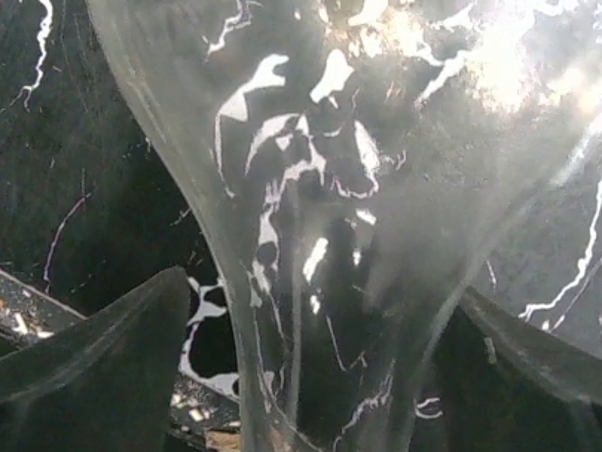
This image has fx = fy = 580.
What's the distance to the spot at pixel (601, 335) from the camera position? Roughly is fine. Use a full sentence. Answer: Looking through the camera, the spot at pixel (601, 335) is about 0.16m away.
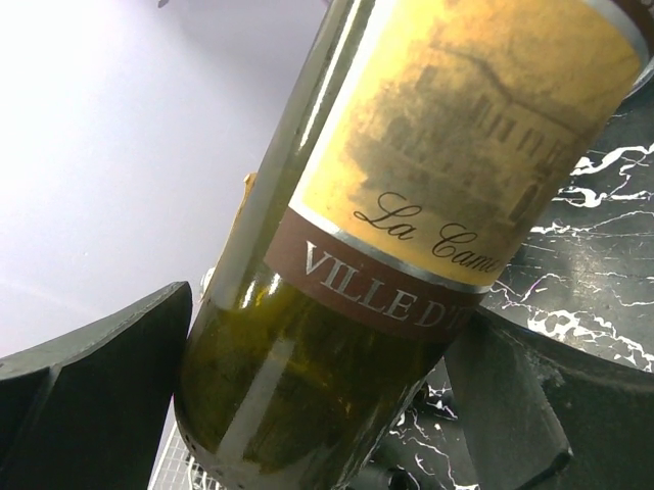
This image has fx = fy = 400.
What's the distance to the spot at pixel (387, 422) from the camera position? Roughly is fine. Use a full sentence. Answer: Looking through the camera, the spot at pixel (387, 422) is about 0.11m away.
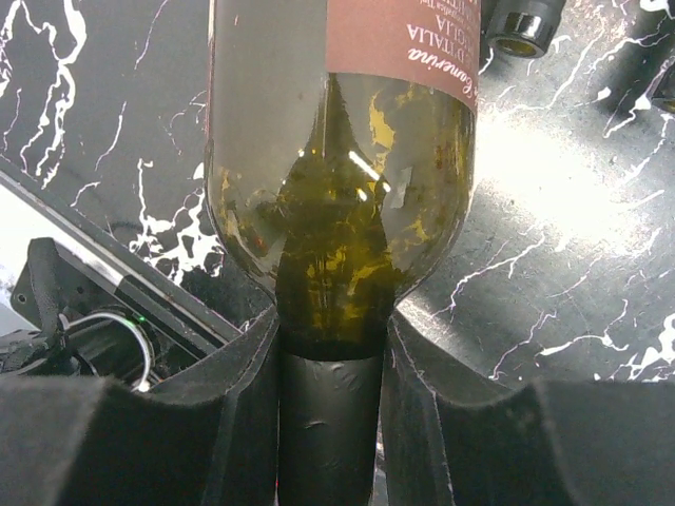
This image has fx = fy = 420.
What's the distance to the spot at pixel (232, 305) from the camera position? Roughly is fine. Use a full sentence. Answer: Looking through the camera, the spot at pixel (232, 305) is about 0.30m away.
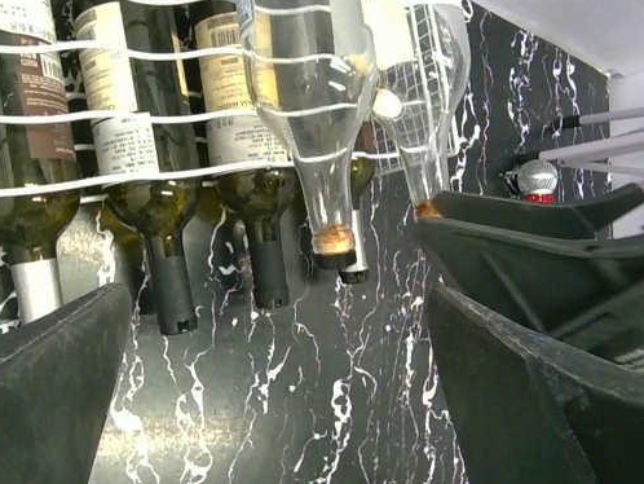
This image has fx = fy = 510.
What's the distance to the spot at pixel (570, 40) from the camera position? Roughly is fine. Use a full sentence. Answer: Looking through the camera, the spot at pixel (570, 40) is about 0.82m away.
